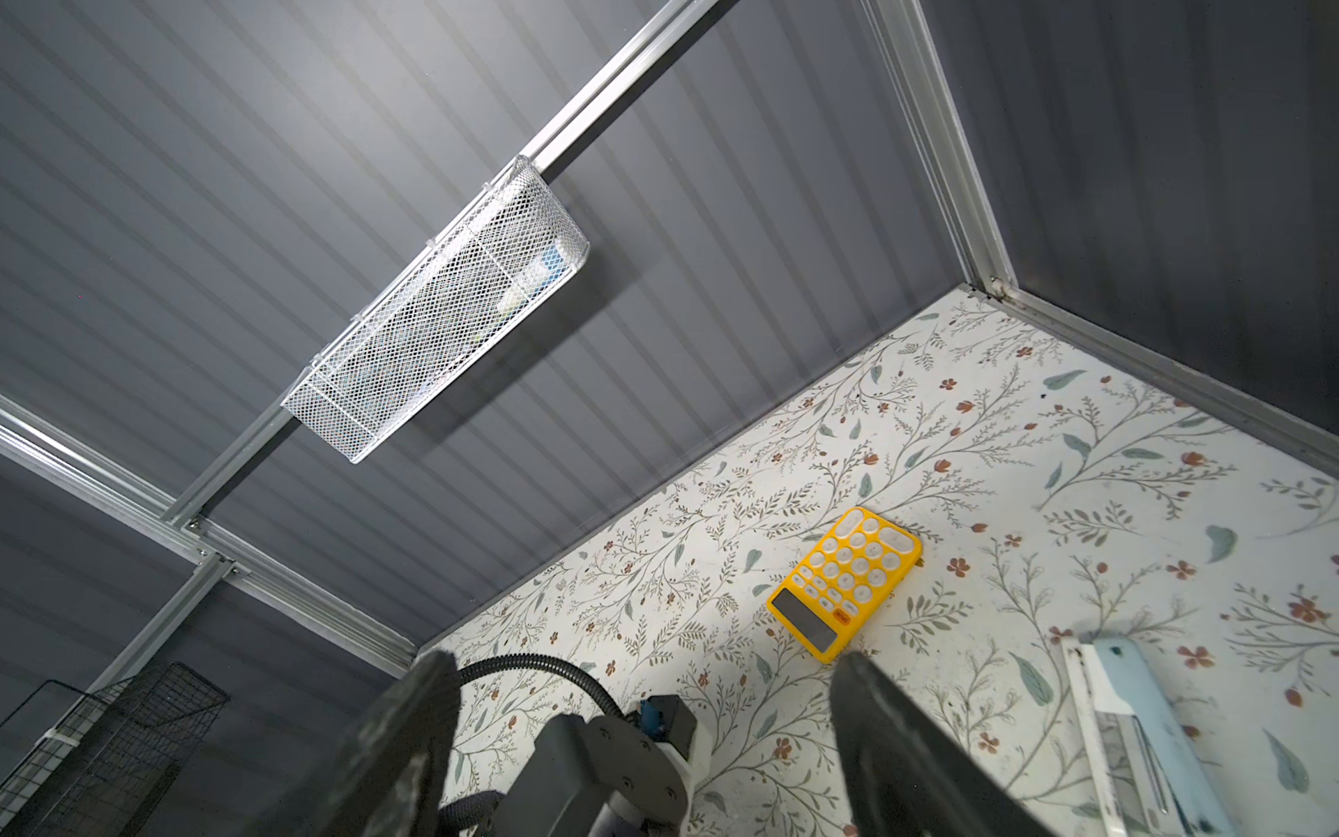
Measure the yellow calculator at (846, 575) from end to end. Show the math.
Actual size: about 13.8 cm
Edges: (795, 635), (891, 523)
Size in the image = sqrt((891 - 795)^2 + (635 - 523)^2) = 148 px
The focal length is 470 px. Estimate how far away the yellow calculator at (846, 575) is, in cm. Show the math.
Depth = focal length * actual size / size in the image = 470 * 13.8 / 148 = 43.8 cm
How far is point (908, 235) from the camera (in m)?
0.615
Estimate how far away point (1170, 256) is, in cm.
37.4
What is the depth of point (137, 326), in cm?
62.9
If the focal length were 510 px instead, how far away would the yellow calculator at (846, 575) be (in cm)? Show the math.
Depth = focal length * actual size / size in the image = 510 * 13.8 / 148 = 47.6 cm
